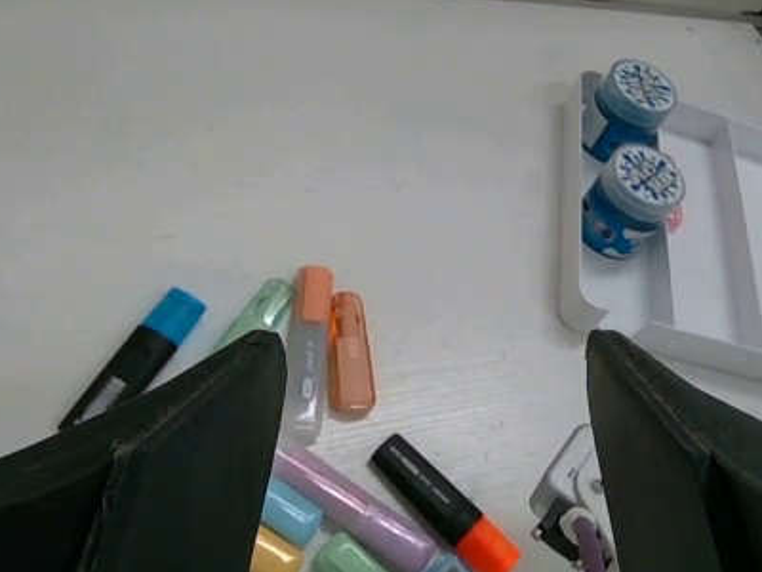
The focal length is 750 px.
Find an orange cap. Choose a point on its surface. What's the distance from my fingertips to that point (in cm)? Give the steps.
Where the fingertips would meet: at (433, 345), depth ≈ 14.9 cm
Orange cap: at (484, 548), depth ≈ 42.5 cm
Forward = object depth − fingertip depth = 42.5 − 14.9 = 27.6 cm
Right of the fingertips ≈ 1.9 cm
Down from the fingertips ≈ 14.6 cm
Straight-line distance = √(forward² + right² + down²) = √(27.6² + 1.9² + 14.6²) = 31.3 cm
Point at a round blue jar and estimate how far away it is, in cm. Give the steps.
Pixel: (633, 100)
Edge pixels: (601, 159), (651, 67)
Size in pixels = √((651 − 601)² + (159 − 67)²) = 105 px
Physical size ≈ 8.8 cm
Distance = focal length × physical size ÷ size in pixels = 750 × 8.8 ÷ 105 = 62.9 cm
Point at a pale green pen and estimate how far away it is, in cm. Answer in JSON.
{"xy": [269, 309], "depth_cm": 47.1}
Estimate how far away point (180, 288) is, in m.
0.452
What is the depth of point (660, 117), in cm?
62.5
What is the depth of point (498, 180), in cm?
61.4
